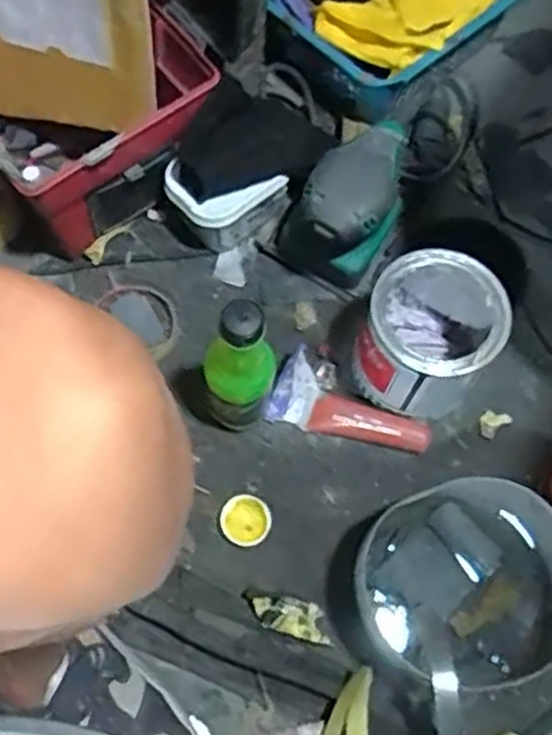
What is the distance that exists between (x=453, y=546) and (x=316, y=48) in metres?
0.501

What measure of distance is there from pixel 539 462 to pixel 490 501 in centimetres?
8.7

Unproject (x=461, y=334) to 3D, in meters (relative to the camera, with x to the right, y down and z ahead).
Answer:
(0.170, -0.032, 0.727)

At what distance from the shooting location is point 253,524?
2.180 ft

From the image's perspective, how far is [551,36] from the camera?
2.903 ft

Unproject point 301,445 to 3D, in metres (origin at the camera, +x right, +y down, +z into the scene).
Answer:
(0.021, 0.068, 0.698)

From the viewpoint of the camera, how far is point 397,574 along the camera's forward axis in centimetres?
62.0

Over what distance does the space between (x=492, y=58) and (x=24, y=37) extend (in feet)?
1.649

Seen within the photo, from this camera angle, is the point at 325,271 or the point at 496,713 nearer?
the point at 496,713

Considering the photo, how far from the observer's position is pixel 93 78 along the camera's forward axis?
0.671 m

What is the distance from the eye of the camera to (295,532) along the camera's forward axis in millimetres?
666

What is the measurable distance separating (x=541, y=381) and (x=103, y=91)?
47.8cm

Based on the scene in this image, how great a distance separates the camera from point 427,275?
0.670 m

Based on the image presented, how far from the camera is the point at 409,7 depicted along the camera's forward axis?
0.837 m

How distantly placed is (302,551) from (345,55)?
0.481 m

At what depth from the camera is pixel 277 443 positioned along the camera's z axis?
698 millimetres

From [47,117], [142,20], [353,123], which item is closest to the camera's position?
[142,20]

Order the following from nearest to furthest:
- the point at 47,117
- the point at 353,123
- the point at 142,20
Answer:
1. the point at 142,20
2. the point at 47,117
3. the point at 353,123

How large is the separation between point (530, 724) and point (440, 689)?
0.387 ft

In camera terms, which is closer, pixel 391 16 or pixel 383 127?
pixel 383 127

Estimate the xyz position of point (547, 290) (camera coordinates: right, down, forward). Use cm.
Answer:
(26.0, -7.6, 75.9)

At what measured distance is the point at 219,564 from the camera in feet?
2.163
